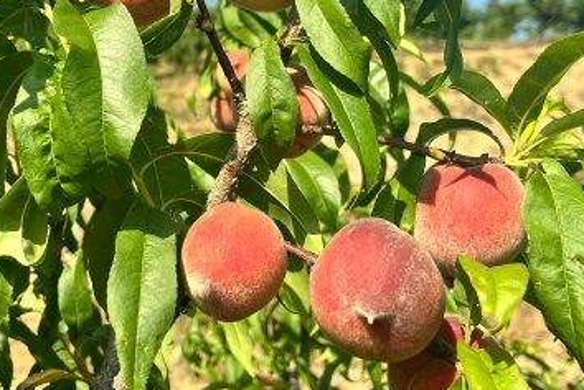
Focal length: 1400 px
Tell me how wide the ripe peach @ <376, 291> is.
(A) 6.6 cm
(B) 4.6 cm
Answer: A
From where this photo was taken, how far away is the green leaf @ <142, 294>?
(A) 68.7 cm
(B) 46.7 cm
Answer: A
